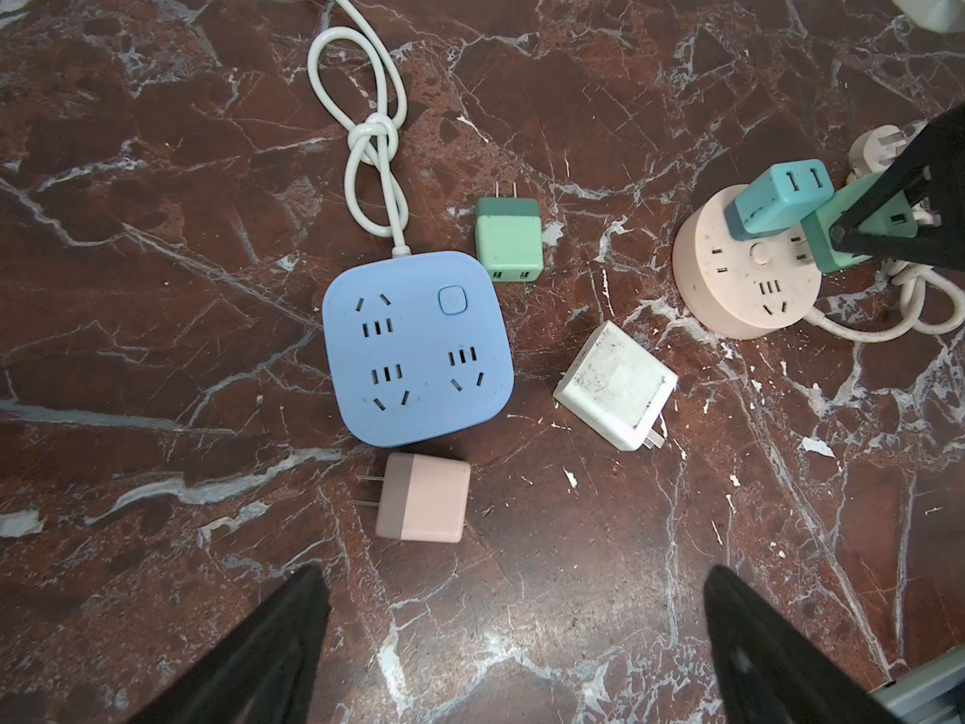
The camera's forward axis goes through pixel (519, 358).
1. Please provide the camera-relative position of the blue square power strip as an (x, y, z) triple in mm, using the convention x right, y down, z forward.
[-56, -7, 228]
